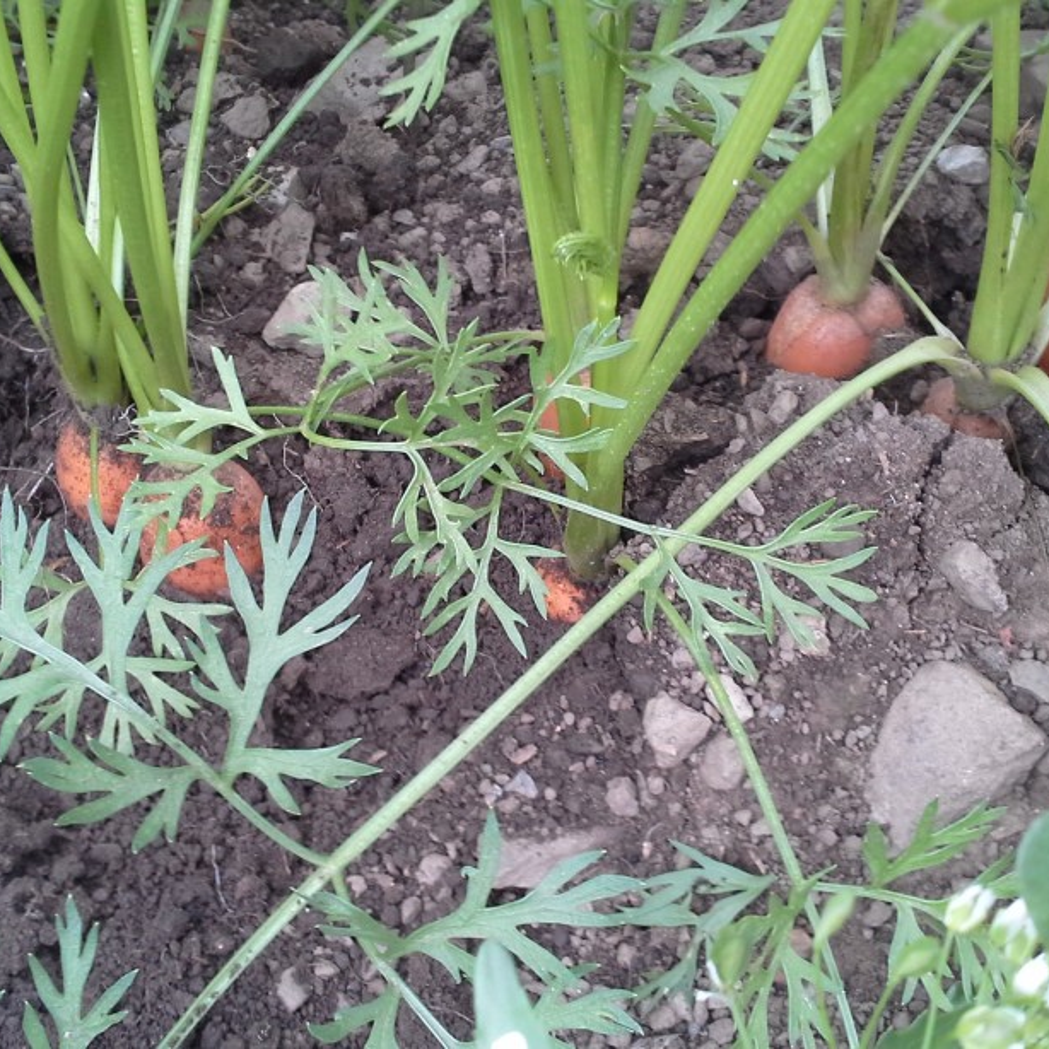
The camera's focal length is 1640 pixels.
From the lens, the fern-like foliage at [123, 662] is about 0.299 m away.
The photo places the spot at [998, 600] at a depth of 0.357 m.
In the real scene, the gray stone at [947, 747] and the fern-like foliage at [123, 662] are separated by 0.170 m, point to point.
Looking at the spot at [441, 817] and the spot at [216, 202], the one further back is the spot at [216, 202].
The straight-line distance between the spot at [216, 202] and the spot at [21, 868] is 0.185 m.
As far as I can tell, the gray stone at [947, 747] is 0.344 m from the camera.
